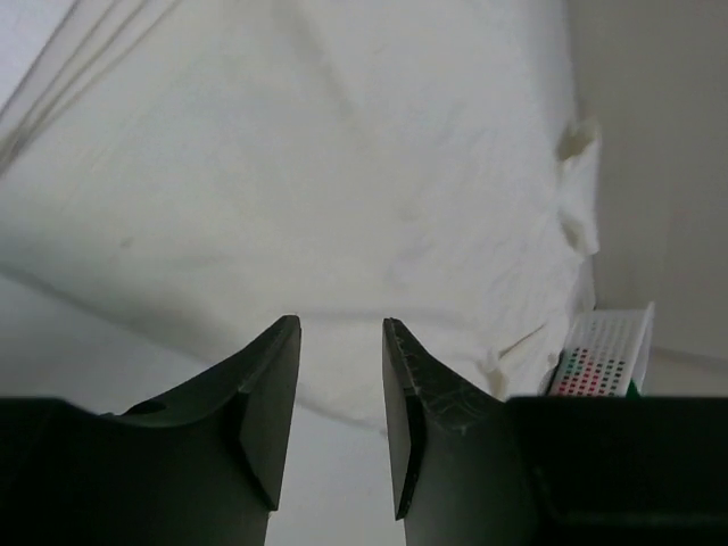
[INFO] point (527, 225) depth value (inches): 19.0
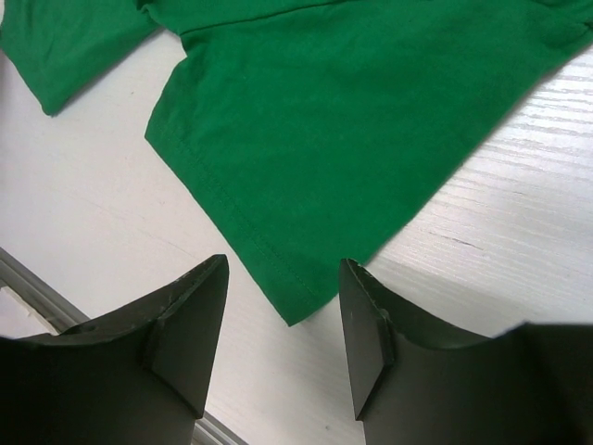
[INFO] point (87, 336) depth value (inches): 2.8
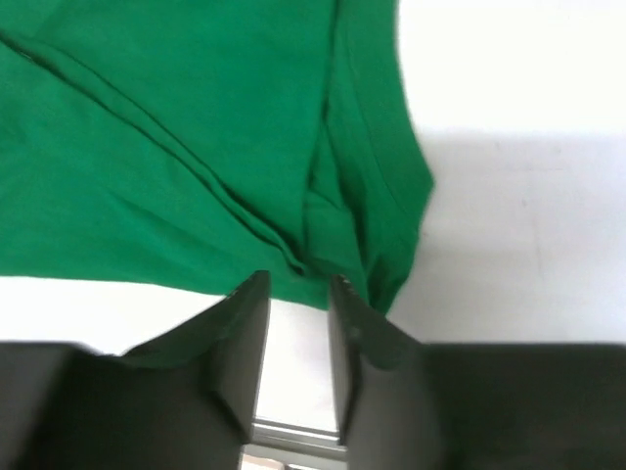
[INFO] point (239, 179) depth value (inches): 7.1
